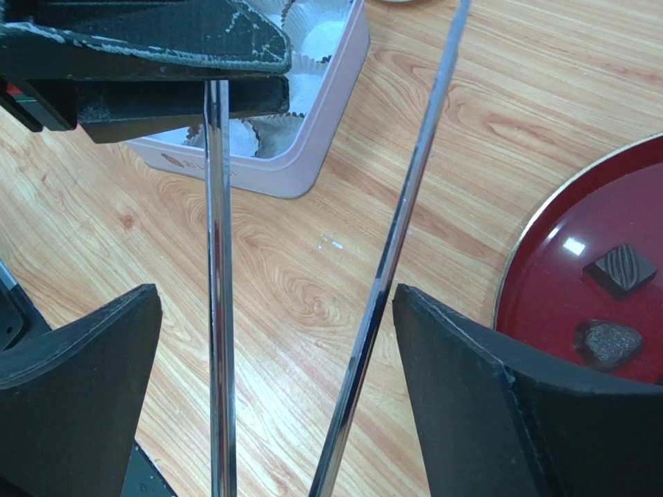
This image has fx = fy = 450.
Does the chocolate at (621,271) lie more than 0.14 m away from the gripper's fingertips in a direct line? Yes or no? yes
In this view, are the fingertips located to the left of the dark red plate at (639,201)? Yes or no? yes
